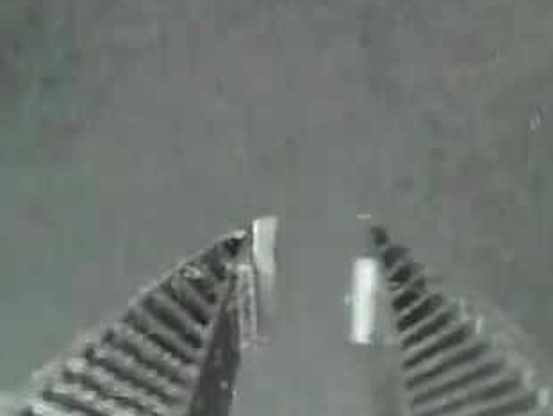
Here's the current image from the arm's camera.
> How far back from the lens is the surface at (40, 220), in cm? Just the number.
21
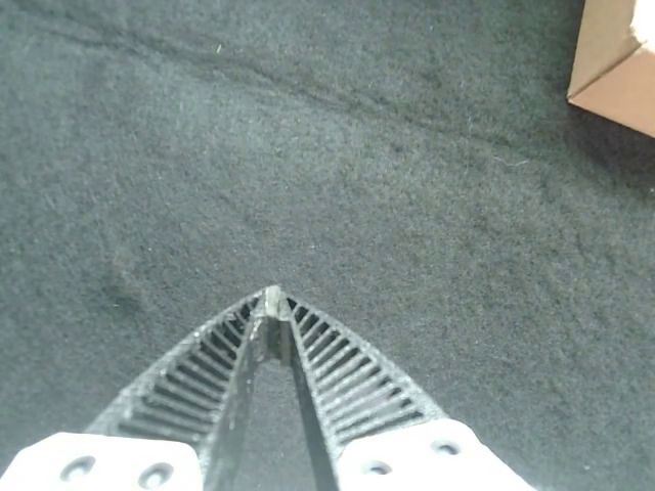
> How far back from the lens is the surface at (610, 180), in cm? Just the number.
20
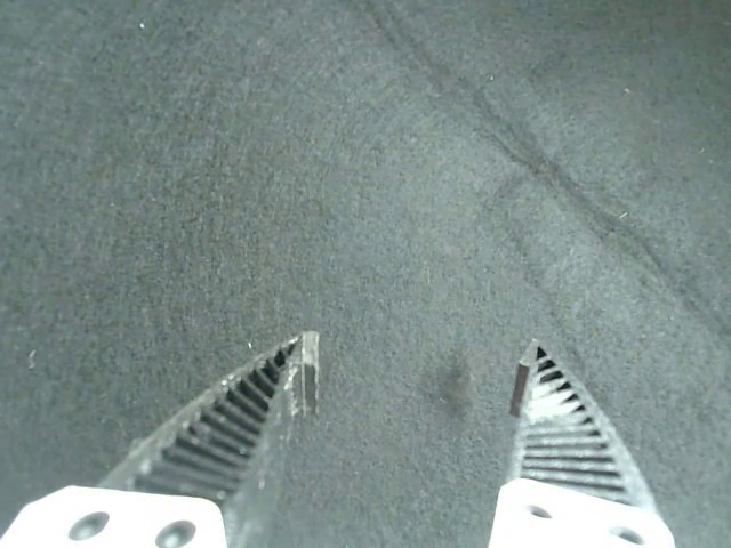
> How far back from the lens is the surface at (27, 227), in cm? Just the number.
16
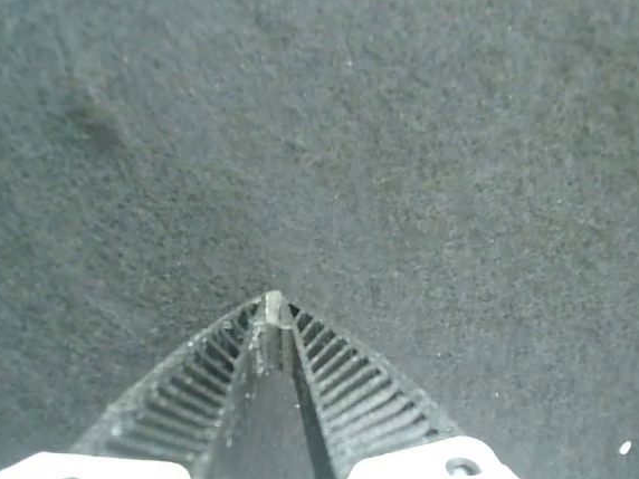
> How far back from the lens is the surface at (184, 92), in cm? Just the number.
14
